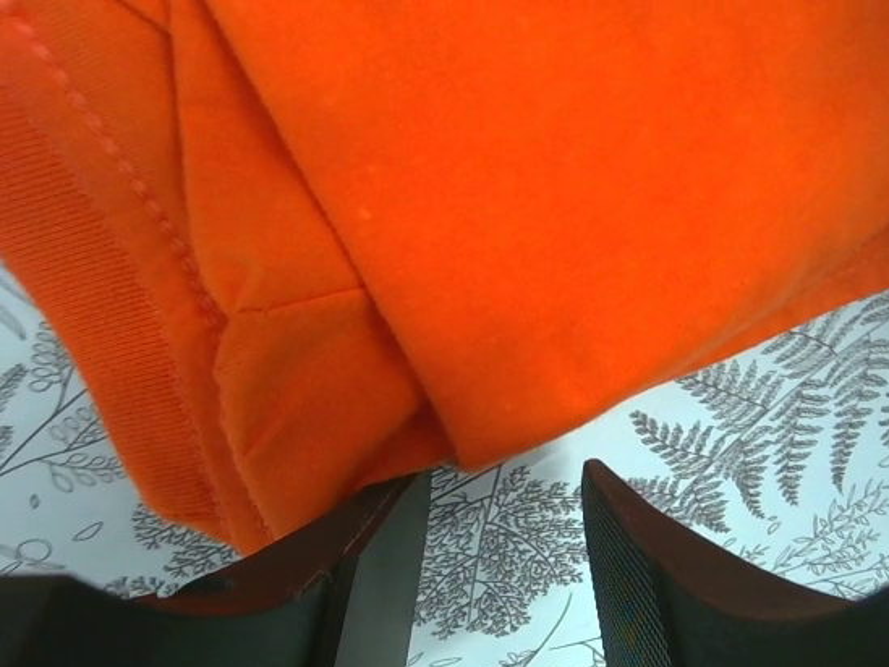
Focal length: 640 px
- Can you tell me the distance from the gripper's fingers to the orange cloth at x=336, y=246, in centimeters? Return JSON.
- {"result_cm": 6.8}
